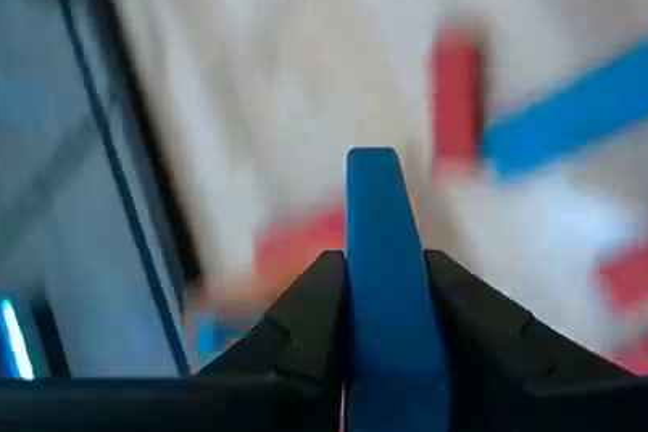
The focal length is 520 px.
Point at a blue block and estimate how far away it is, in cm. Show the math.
Position in the image: (639, 86)
Endpoints: (570, 86), (597, 139)
Size in pixels = sqrt((597 - 570)^2 + (139 - 86)^2) = 59 px
Real size: about 2.8 cm
Depth = focal length * real size / size in pixels = 520 * 2.8 / 59 = 24.7 cm
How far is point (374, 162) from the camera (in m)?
0.13
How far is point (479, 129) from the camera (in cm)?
27.7
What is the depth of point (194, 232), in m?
0.44
